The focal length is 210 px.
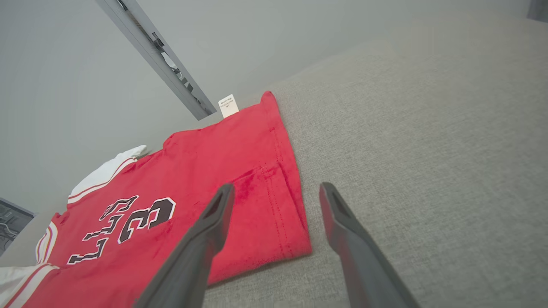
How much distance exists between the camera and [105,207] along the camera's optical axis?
0.29m

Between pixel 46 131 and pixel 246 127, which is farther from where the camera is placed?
pixel 46 131

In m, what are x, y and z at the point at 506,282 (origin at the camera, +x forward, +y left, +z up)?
(0.093, -0.110, -0.052)

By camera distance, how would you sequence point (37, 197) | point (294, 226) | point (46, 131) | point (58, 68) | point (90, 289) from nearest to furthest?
point (294, 226) < point (90, 289) < point (58, 68) < point (46, 131) < point (37, 197)

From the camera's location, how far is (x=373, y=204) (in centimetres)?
14.2

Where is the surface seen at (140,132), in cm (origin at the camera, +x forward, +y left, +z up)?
(68.4, 43.6, 12.8)

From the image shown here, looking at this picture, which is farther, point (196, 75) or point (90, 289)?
point (196, 75)

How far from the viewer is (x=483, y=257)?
0.337 ft

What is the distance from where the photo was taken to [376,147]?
0.17 meters

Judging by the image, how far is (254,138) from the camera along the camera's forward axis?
0.24 metres

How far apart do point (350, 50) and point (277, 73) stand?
0.32 m

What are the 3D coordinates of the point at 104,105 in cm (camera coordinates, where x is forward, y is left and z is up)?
(60.5, 49.5, 19.6)

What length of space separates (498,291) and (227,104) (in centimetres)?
31.7

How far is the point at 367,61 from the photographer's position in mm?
260

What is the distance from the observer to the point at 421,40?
9.55 inches

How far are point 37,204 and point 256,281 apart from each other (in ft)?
4.11

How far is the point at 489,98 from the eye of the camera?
0.15 m

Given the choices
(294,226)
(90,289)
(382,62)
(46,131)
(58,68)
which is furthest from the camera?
(46,131)

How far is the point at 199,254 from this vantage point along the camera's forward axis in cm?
6.9

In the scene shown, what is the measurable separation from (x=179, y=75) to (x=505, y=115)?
653mm

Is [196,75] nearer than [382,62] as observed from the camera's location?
No

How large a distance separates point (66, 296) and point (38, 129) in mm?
758

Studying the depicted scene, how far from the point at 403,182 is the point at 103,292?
24.9 centimetres
